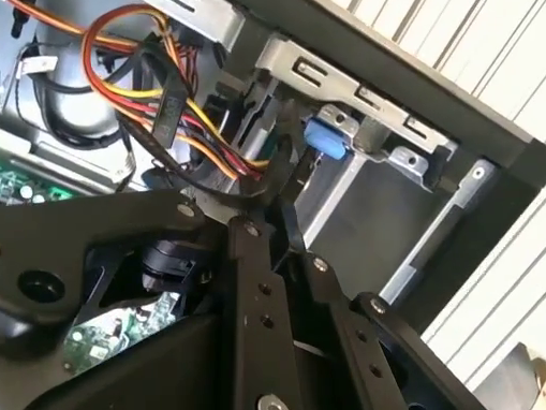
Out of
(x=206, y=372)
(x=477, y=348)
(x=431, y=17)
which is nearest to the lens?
(x=206, y=372)

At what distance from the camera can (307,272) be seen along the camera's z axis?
116mm

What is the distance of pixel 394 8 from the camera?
0.310m

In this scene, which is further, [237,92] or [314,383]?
[237,92]

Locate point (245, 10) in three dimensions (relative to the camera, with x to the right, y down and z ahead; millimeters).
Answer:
(-9, -62, 136)

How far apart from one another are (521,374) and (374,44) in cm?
85.2

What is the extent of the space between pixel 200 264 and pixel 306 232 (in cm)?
8.3

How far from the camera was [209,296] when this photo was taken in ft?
0.332

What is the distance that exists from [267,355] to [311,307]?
0.110 feet

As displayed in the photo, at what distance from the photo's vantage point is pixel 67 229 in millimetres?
80

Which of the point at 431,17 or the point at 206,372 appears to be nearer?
the point at 206,372

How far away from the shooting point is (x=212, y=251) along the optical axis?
112mm

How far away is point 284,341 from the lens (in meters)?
0.078

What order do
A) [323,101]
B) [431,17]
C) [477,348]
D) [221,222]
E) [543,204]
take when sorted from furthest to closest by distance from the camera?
[477,348]
[543,204]
[431,17]
[323,101]
[221,222]

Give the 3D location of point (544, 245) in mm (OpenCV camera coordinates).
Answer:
(256, 38, 414)

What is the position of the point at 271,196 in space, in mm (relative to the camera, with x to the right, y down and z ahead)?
(-1, -3, 154)

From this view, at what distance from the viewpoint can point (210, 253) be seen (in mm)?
112

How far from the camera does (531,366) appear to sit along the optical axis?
31.58 inches

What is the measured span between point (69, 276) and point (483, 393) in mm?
878

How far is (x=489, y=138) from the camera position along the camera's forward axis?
164 mm

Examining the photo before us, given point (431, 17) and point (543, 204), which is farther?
point (543, 204)

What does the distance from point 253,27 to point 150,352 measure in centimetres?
10.8

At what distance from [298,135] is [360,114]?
1.04 inches
